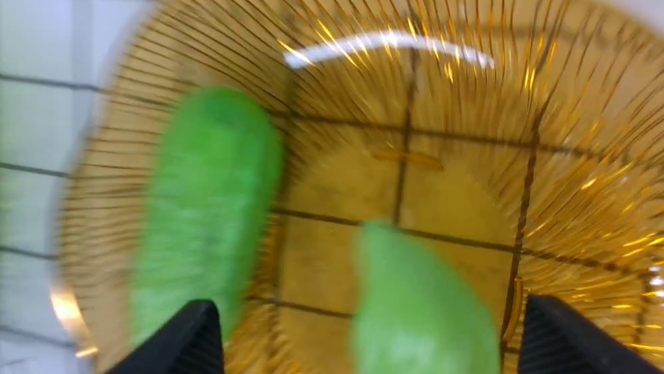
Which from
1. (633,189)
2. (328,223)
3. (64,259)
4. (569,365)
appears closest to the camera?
(569,365)

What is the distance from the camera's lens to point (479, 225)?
0.23 m

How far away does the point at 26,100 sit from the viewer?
268 mm

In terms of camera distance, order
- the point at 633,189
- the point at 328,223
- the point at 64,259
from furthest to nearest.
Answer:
the point at 64,259
the point at 328,223
the point at 633,189

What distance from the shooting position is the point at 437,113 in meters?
0.22

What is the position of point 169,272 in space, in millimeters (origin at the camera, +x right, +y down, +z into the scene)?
(-59, 31, 220)

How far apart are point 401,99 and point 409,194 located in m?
0.04

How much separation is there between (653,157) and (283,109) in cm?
13.3

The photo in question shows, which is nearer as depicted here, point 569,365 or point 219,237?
point 569,365

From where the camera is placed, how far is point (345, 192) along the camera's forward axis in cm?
23.7

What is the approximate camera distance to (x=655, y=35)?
0.642ft

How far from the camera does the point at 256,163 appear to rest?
21.0cm

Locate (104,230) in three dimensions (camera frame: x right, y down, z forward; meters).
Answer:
(-0.098, 0.019, 0.265)

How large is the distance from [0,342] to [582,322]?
0.933 feet

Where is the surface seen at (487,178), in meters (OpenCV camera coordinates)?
(0.057, -0.003, 0.222)

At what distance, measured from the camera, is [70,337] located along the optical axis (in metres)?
0.28

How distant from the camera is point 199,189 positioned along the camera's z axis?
20.9 centimetres

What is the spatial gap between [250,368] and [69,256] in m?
0.10

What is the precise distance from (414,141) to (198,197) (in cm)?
8.2

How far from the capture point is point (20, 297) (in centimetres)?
28.8

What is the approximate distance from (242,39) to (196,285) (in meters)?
0.09

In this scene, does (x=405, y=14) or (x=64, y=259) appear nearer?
(x=405, y=14)

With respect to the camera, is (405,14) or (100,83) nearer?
(405,14)
